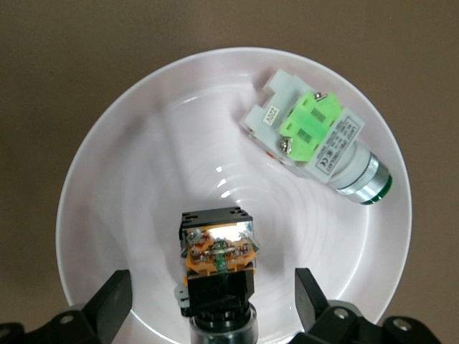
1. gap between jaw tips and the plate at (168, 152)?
7.7 centimeters.
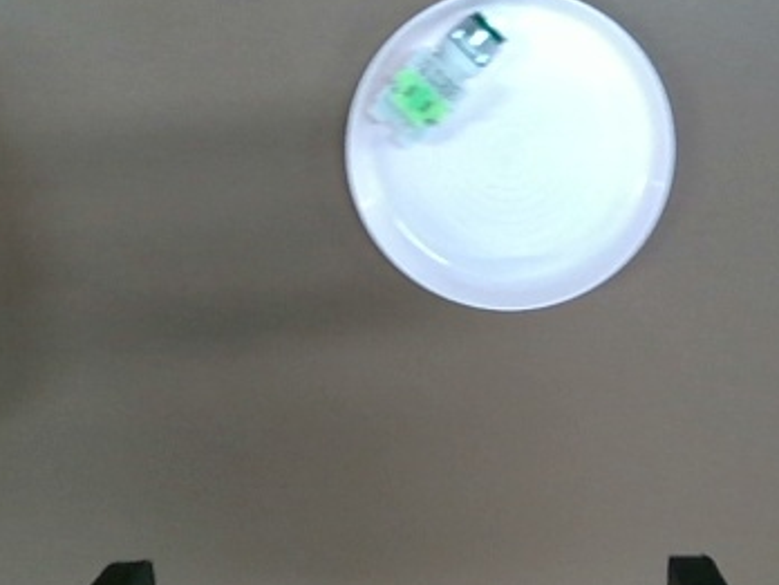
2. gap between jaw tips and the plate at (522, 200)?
36.3 centimeters.
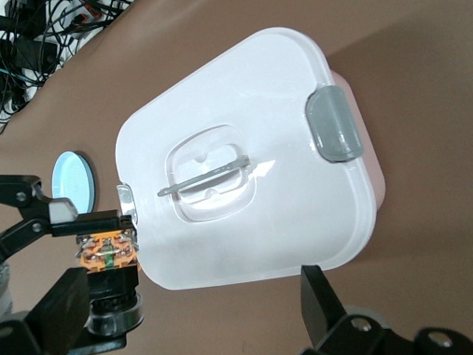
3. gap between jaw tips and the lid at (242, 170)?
21.8 centimeters.
